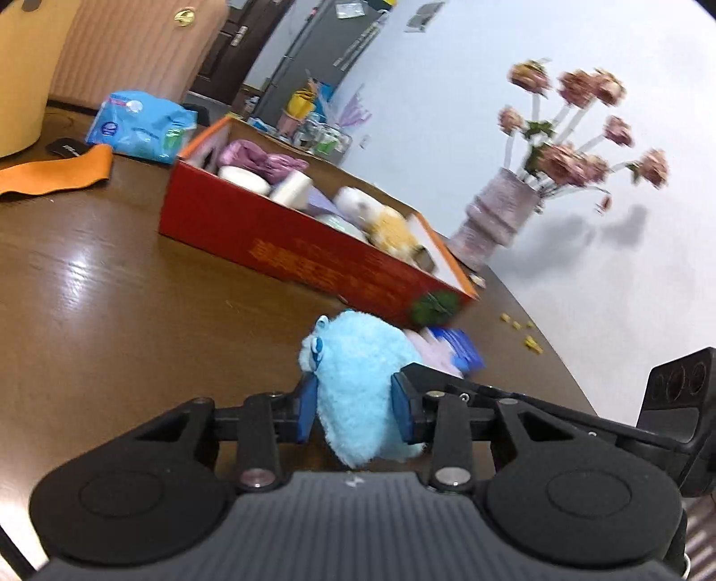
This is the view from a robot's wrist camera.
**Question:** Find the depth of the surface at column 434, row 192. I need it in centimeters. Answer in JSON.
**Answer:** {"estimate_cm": 126}

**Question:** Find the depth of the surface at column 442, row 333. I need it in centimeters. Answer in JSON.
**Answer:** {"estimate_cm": 35}

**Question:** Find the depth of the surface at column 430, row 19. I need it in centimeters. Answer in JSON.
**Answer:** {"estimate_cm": 158}

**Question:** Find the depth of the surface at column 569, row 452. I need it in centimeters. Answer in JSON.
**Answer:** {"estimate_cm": 6}

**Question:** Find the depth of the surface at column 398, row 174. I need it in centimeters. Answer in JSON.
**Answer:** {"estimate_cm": 149}

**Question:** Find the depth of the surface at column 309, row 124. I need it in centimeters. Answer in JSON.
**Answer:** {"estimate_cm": 202}

